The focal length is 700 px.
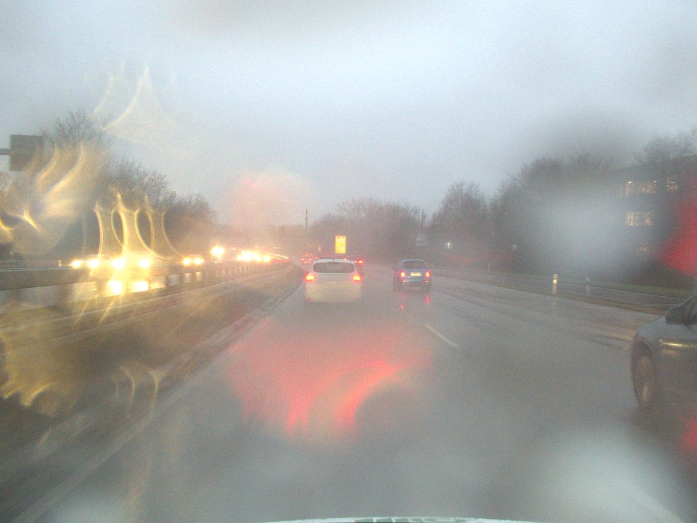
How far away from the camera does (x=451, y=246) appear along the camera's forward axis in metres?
63.0

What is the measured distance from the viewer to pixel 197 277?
1685cm

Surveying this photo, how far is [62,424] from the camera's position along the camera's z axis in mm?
6319

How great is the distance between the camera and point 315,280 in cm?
1955

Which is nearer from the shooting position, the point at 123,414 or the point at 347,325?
the point at 123,414

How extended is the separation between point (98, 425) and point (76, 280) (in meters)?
2.40

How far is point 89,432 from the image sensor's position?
635cm

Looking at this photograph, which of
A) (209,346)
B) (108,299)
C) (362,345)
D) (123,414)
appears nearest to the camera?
(123,414)

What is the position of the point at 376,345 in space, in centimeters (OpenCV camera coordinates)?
(77, 222, 1940)

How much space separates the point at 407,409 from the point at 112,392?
3245mm

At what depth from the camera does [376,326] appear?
19313 millimetres

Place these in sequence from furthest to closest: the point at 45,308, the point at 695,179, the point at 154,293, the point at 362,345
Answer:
the point at 695,179 > the point at 362,345 > the point at 154,293 > the point at 45,308

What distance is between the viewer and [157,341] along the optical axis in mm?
12126

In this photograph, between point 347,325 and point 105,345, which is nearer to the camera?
point 105,345

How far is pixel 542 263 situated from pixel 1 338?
28574 millimetres

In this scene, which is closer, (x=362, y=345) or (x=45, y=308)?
(x=45, y=308)

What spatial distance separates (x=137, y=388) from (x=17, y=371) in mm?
1253

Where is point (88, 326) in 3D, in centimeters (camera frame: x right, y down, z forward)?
(-315, 75, 865)

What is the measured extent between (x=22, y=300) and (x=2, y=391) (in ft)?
3.12

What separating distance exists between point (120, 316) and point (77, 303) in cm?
105

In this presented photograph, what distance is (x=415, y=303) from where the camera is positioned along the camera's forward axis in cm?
3277

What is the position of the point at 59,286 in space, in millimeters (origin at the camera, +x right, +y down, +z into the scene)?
(-3469, 290, 8581)

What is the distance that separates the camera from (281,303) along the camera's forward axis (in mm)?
19395
